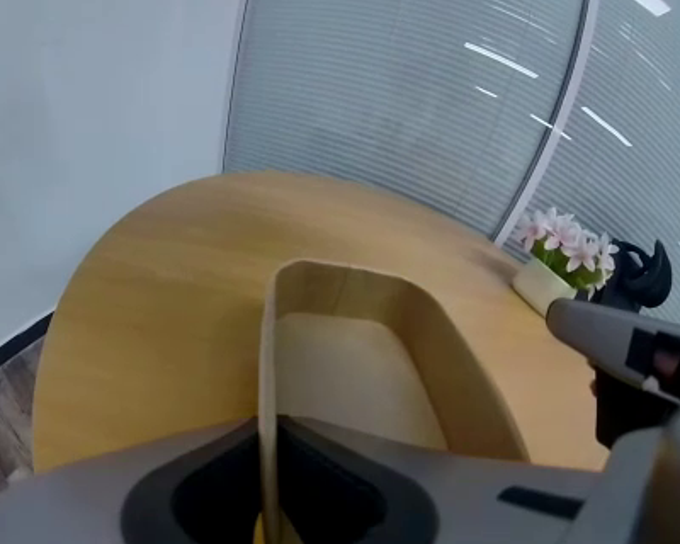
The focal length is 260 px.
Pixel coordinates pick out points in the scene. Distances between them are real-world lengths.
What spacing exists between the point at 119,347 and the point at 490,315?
17.47 inches

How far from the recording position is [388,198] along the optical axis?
2.368 ft

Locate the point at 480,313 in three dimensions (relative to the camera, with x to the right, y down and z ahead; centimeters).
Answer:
(20.1, 5.5, 36.0)

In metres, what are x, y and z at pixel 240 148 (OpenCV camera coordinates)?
(-0.359, -0.487, 0.893)

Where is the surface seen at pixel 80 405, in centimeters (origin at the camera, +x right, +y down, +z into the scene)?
(-14.7, 7.8, 8.7)

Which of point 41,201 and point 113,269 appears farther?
point 41,201

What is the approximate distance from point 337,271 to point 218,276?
5.04 inches

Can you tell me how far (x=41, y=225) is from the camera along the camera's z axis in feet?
1.580

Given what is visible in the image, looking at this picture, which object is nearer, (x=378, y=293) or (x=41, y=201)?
(x=378, y=293)

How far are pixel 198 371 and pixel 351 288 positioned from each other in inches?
4.68

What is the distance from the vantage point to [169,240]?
0.245m

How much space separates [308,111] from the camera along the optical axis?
0.788 m

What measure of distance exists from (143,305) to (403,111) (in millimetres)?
844

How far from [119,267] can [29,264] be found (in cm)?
87.9

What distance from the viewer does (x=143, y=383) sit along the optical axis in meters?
0.119

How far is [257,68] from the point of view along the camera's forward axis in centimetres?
73.5

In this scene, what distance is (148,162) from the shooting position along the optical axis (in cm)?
81.7

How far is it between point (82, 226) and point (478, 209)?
1.395 m

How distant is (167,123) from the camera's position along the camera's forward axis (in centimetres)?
80.6

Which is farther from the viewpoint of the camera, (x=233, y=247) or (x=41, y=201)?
(x=41, y=201)

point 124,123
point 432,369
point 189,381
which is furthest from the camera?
point 124,123

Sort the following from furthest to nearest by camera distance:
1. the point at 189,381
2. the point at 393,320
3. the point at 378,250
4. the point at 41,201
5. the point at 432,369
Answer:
the point at 41,201
the point at 378,250
the point at 393,320
the point at 432,369
the point at 189,381

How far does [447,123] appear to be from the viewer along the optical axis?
724 mm
